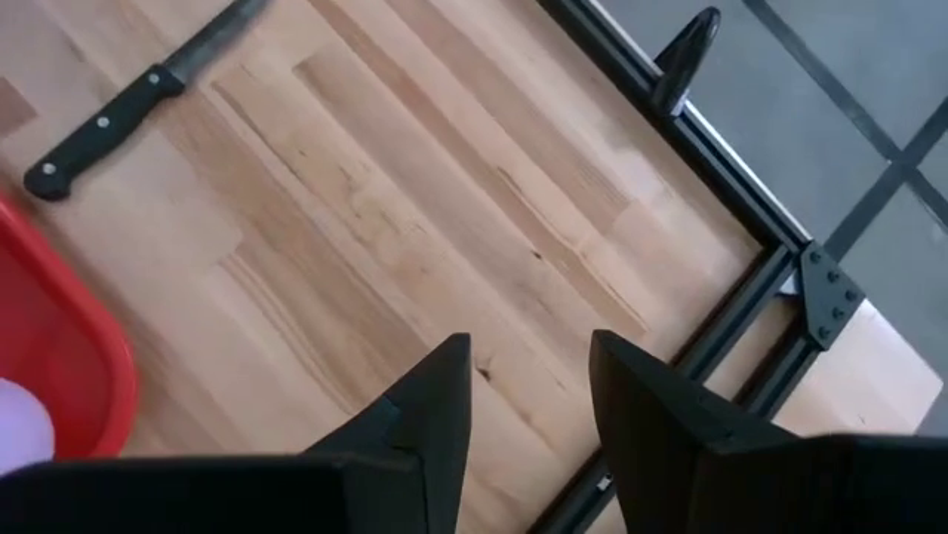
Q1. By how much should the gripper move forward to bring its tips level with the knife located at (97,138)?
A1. 197 mm

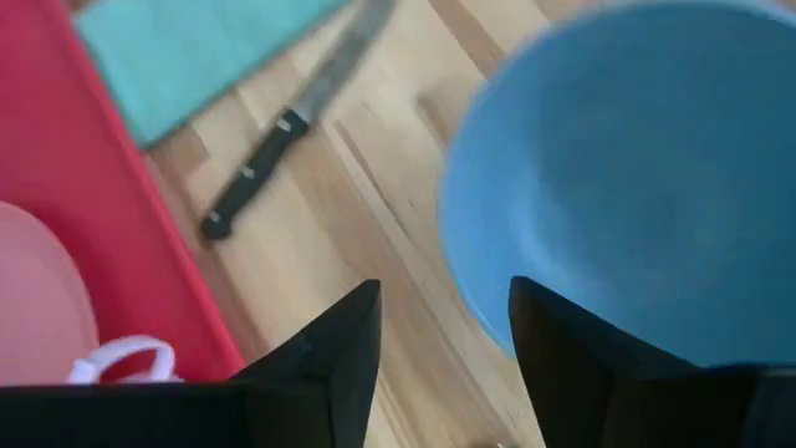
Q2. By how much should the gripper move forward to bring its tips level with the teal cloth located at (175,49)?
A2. 215 mm

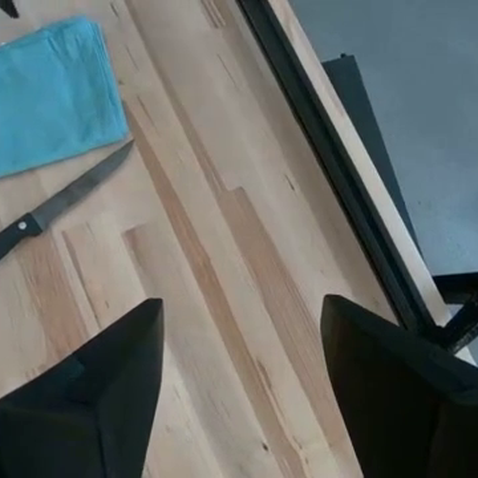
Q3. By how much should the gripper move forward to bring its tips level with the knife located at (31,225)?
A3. 249 mm

